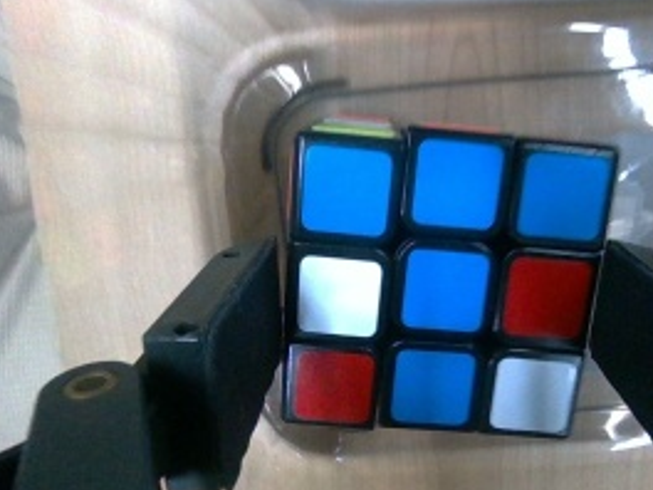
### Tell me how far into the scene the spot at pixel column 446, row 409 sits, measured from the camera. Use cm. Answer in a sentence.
Looking through the camera, the spot at pixel column 446, row 409 is about 9.2 centimetres away.

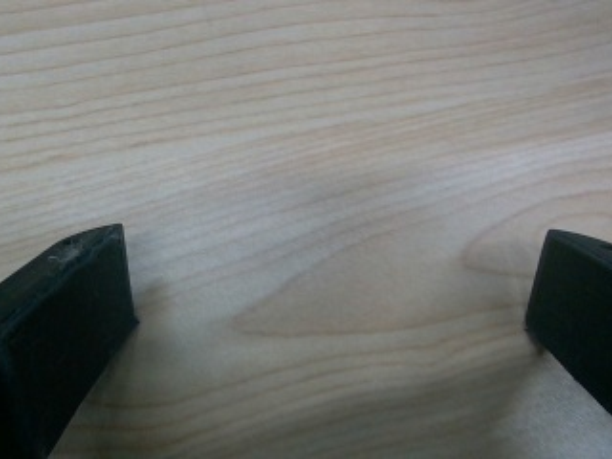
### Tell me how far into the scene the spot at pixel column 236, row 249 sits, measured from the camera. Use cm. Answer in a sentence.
Looking through the camera, the spot at pixel column 236, row 249 is about 10.3 centimetres away.

